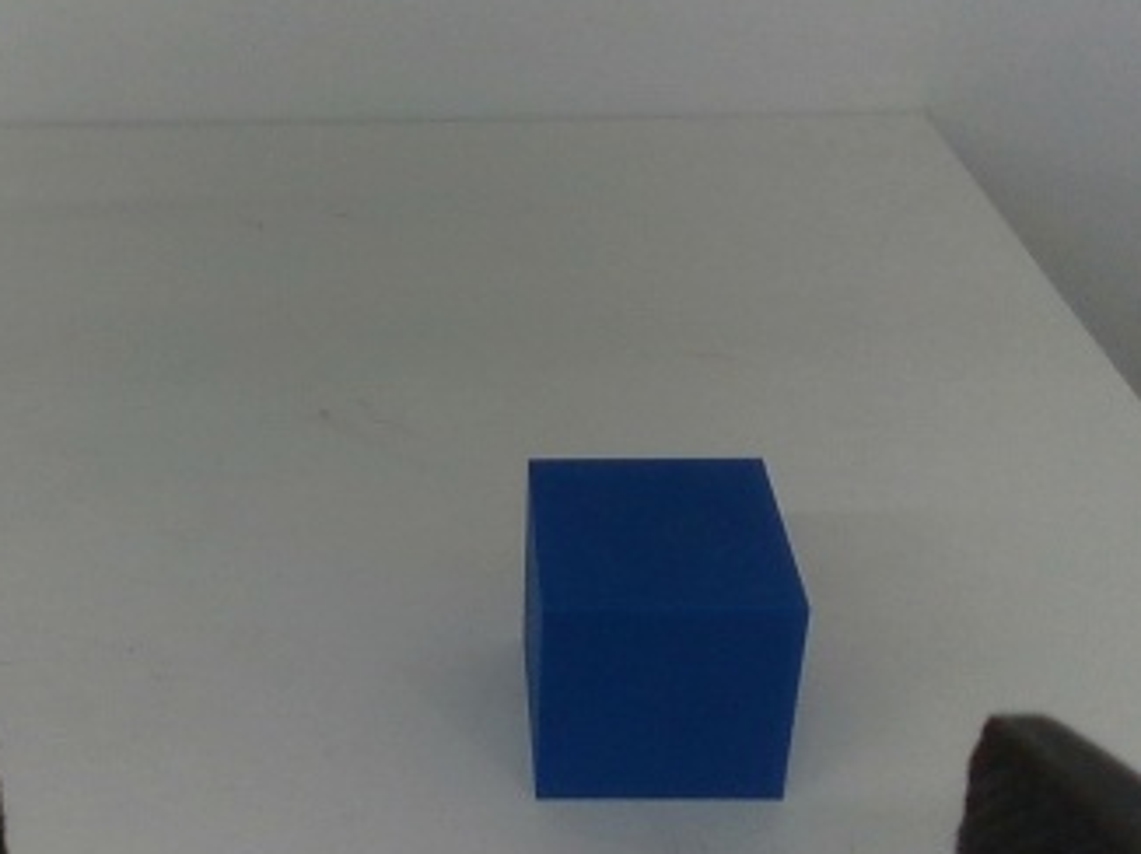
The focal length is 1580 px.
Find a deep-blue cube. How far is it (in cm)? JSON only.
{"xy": [663, 572], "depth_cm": 30.3}
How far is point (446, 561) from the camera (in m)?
0.393
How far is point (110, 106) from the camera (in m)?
0.641
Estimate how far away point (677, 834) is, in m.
0.316
